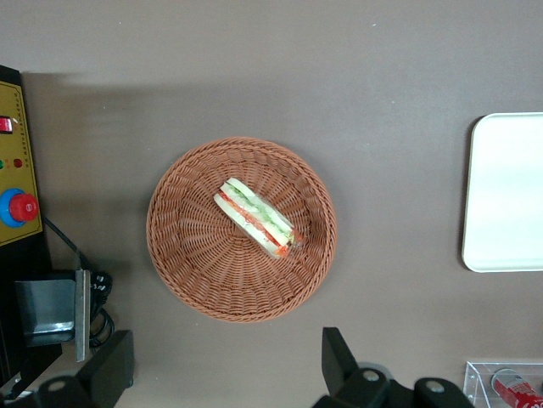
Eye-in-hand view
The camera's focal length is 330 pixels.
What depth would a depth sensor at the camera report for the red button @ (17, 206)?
approx. 18.5 inches

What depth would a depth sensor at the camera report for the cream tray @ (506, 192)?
approx. 21.5 inches

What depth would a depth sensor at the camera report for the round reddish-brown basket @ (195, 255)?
approx. 21.8 inches

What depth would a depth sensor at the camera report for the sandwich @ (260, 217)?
approx. 17.9 inches

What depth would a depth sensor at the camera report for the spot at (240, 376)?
approx. 24.1 inches

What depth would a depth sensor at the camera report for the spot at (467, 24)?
approx. 19.8 inches

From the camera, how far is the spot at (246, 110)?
approx. 20.6 inches

